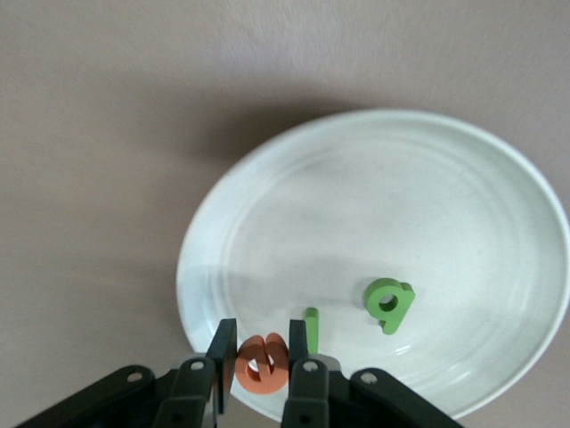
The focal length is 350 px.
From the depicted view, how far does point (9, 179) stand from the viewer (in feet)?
0.61

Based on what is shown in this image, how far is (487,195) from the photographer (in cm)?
17.0

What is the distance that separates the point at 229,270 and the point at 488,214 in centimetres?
14.0

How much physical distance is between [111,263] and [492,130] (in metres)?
0.22

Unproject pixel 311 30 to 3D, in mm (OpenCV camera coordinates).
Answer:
(11, -82, 153)

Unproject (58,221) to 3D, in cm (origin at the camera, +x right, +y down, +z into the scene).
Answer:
(-13.0, 0.4, 19.4)

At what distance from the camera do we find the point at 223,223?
175 mm

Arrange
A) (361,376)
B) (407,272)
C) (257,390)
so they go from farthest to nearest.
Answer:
1. (407,272)
2. (257,390)
3. (361,376)

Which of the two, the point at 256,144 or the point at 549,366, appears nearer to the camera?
the point at 256,144

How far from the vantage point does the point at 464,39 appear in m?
0.15

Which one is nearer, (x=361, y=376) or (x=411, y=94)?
(x=361, y=376)

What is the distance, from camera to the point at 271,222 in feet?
0.60

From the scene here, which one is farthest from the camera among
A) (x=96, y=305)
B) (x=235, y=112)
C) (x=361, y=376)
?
(x=96, y=305)

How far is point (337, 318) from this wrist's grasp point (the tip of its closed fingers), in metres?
0.06

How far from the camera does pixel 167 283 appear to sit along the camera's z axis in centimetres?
20.7

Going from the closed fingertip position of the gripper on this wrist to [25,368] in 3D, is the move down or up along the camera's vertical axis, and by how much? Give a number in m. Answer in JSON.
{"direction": "down", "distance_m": 0.047}

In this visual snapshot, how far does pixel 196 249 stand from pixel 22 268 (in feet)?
0.40

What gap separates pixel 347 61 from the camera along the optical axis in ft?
0.52

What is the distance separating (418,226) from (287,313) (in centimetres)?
9.0

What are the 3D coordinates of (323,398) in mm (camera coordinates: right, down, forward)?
(10, 52, 98)

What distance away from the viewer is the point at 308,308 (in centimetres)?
20.4

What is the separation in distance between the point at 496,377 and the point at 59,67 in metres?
0.28

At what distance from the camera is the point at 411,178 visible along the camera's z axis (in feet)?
0.56

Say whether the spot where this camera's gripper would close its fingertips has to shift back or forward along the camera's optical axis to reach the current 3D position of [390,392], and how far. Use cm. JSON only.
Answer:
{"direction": "back", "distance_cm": 6.1}

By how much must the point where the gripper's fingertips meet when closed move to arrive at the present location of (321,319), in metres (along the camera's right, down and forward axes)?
(0.031, 0.003, 0.043)

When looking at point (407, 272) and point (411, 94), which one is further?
point (407, 272)

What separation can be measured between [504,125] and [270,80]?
4.52 inches
